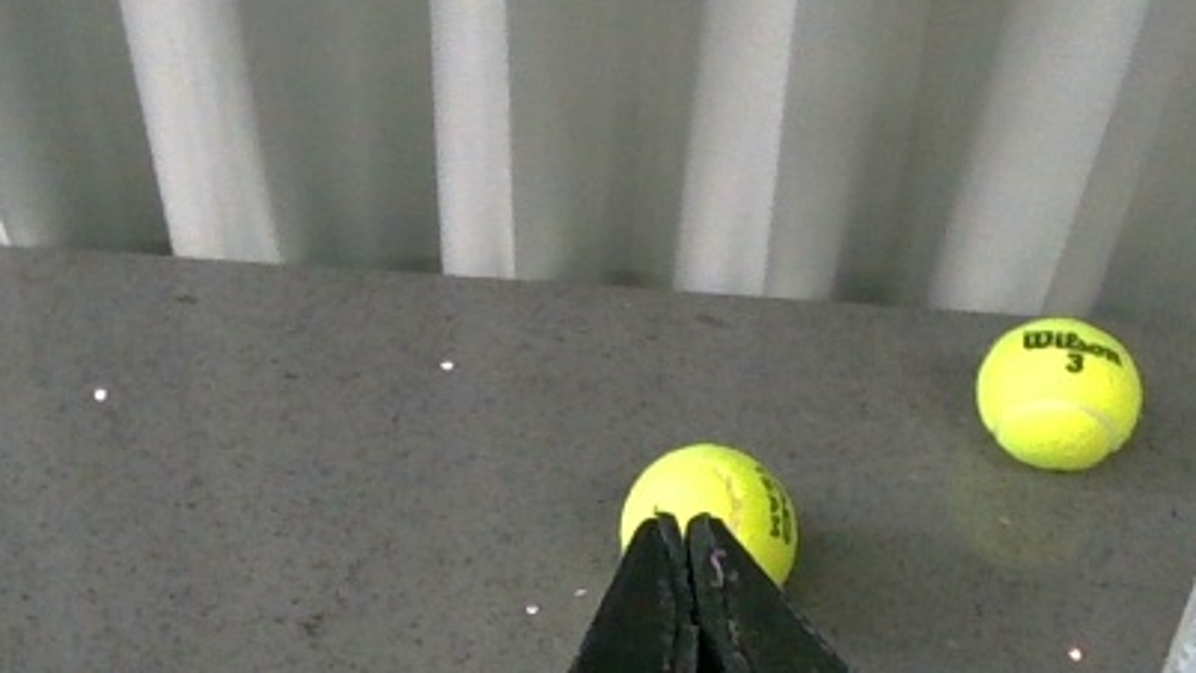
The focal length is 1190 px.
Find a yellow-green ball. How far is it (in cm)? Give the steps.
Pixel: (1063, 397)
Opposite edges: (977, 394), (1140, 394)
Span in the image = 1140 - 977 = 163 px
Physical span: about 6.9 cm
Distance = focal length * physical span / span in the image = 1190 * 6.9 / 163 = 50.4 cm
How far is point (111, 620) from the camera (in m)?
0.458
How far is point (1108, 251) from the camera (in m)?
0.637
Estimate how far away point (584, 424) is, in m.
0.567
